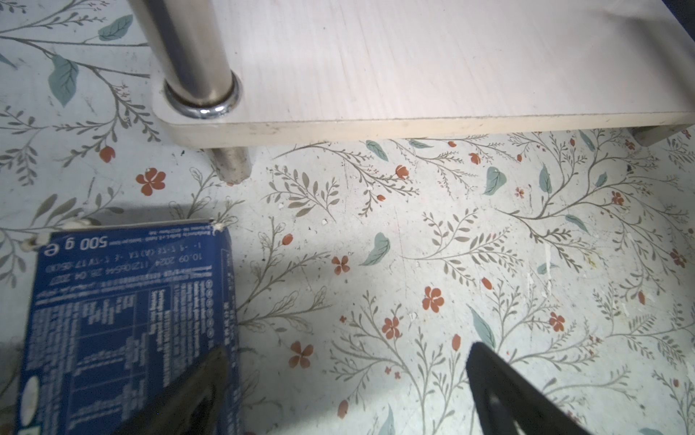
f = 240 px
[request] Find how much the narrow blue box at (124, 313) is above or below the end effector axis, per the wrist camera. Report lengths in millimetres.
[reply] 10 millimeters up
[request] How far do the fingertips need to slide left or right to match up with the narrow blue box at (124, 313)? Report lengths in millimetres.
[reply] 92 millimeters to the left
